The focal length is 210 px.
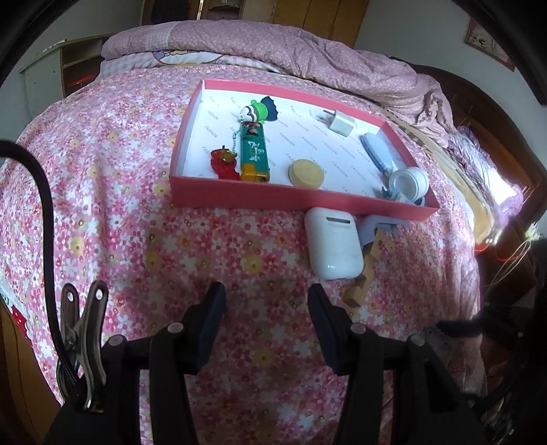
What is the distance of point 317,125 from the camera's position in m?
0.240

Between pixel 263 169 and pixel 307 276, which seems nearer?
pixel 307 276

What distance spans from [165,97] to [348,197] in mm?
260

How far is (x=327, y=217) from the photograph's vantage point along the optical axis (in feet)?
0.476

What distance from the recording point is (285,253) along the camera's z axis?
0.145 meters

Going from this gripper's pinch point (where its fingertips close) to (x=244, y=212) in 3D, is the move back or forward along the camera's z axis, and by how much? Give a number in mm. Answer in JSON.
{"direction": "forward", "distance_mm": 23}

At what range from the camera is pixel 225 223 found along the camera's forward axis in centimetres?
14.6

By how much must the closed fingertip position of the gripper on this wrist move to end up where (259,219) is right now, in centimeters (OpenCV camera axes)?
(-0.4, -4.6, 2.3)

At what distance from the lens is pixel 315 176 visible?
0.172m

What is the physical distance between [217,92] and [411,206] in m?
0.251

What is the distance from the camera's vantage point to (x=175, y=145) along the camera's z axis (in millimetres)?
129

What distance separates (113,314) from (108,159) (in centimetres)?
13.2

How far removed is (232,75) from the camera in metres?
0.364

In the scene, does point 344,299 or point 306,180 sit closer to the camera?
point 344,299

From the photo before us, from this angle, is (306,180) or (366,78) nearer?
(306,180)

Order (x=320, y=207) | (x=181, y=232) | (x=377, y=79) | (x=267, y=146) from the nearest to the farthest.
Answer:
(x=181, y=232) → (x=320, y=207) → (x=267, y=146) → (x=377, y=79)

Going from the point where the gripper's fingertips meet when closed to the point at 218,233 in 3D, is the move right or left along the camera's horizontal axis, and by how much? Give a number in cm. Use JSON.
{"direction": "left", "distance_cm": 3.2}

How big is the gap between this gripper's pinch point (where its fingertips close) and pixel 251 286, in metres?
0.009

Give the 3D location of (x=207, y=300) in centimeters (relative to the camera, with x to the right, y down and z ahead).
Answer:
(-2.8, 3.2, 9.7)

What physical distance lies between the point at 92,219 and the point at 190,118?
0.127 metres

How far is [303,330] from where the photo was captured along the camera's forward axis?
0.397ft

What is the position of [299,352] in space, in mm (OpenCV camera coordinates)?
(21, 72, 113)

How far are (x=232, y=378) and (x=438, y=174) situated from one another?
0.472 metres

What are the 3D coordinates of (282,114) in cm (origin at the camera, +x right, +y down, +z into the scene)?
(2.2, -15.3, 23.5)

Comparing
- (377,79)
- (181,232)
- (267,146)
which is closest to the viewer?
(181,232)

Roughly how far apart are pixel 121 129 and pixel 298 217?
203 mm

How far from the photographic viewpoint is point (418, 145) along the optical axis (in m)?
0.375
